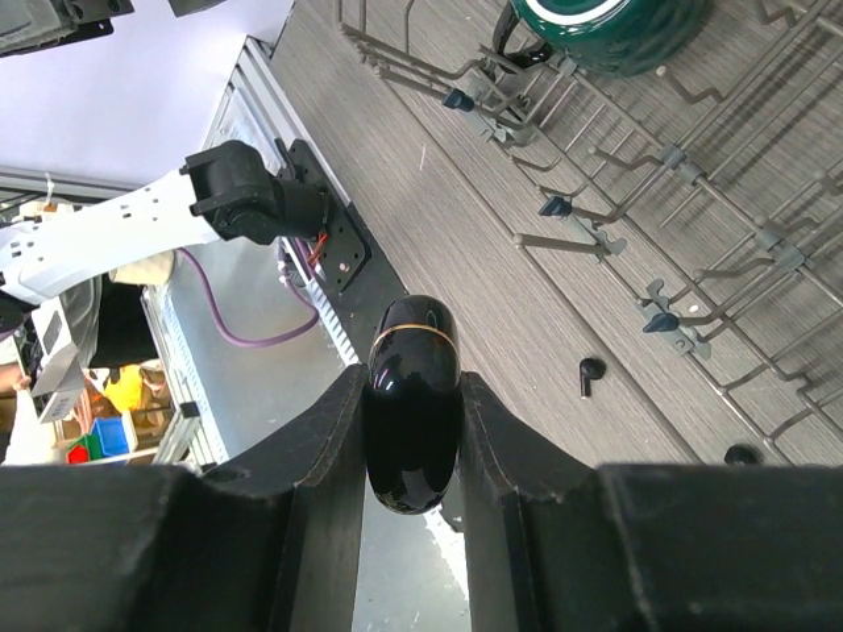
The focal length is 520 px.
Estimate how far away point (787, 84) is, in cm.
29.2
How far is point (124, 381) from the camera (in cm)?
257.2
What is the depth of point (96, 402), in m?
2.69
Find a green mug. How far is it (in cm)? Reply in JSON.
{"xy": [615, 38], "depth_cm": 25.9}
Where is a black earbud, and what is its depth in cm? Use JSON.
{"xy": [593, 369], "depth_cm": 37.2}
